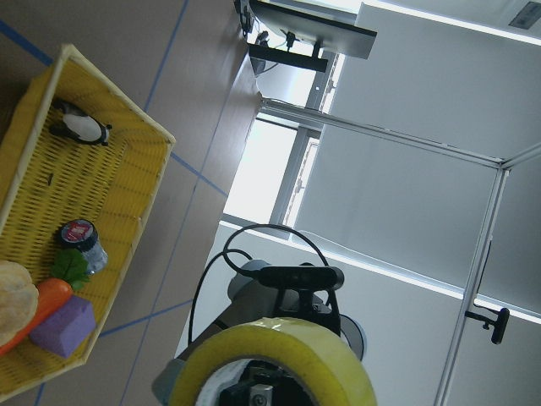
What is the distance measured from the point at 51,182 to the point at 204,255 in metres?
0.900

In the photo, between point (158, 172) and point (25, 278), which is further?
point (158, 172)

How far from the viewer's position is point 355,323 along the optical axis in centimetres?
46.8

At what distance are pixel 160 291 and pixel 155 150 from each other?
0.521m

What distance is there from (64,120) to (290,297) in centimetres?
32.9

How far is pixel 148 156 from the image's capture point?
0.643 metres

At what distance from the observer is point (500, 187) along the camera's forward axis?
4.438 ft

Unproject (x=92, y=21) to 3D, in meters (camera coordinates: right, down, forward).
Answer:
(-0.224, -0.230, 0.492)

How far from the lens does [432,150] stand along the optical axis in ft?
4.651

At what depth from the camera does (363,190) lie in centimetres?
255.5

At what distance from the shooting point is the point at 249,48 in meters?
1.190

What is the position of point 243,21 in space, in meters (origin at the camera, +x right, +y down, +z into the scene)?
(-0.078, -0.519, 1.113)

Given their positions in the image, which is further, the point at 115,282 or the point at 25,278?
the point at 115,282

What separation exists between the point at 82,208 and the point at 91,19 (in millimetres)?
257

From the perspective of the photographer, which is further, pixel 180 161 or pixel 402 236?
pixel 402 236

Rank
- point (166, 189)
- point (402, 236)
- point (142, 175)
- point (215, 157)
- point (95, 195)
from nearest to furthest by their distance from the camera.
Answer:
point (95, 195) → point (142, 175) → point (166, 189) → point (215, 157) → point (402, 236)

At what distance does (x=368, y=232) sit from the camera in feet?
8.309

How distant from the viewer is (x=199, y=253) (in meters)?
1.299

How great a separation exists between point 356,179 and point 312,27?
1.664 m

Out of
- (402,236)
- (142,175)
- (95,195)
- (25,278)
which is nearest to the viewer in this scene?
(25,278)

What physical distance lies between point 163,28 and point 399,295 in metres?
2.191

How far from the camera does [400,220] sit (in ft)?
8.237

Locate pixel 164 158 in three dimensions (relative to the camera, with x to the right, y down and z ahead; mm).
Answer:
(-176, -76, 650)
